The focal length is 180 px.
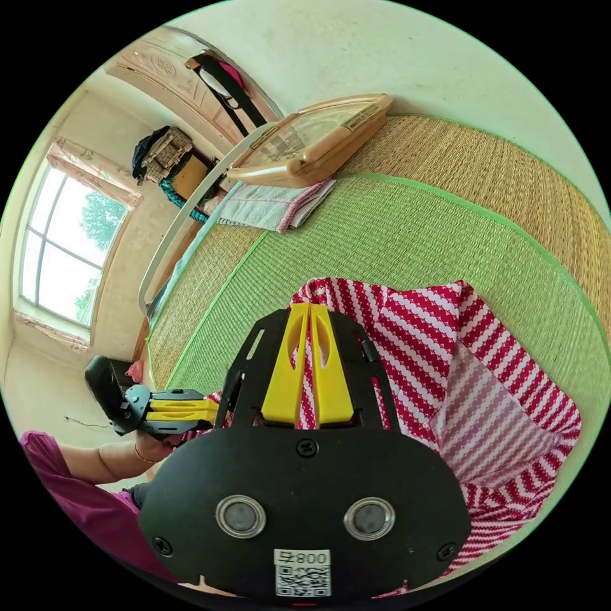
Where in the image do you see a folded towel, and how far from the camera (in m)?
(273, 210), 0.289 m

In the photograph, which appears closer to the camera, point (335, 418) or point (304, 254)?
point (335, 418)

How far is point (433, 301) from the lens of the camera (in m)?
0.123

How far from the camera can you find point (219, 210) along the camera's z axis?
0.474 meters

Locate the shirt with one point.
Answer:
[496,420]

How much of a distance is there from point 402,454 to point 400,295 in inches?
5.28

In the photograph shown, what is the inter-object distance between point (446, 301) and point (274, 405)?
14.2cm

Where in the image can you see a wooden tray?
(311, 142)

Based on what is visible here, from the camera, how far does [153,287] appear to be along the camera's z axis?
216.1 cm

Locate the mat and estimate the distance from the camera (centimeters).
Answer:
(394, 230), 18.1 centimeters

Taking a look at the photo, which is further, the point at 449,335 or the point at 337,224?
the point at 337,224

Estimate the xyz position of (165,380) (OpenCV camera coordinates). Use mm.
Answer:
(-371, 183, 368)

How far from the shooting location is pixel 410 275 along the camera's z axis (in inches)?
6.37

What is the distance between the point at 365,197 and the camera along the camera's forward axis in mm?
215

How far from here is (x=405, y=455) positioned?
0.131 feet

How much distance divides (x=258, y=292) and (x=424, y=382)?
0.241 metres

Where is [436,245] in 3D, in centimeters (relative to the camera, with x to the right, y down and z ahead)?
(14.1, -7.1, 15.1)

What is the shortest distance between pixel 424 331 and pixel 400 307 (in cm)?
3.1

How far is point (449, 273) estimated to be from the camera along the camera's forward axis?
139 mm

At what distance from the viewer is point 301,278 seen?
0.233m

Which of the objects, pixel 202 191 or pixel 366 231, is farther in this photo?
pixel 202 191
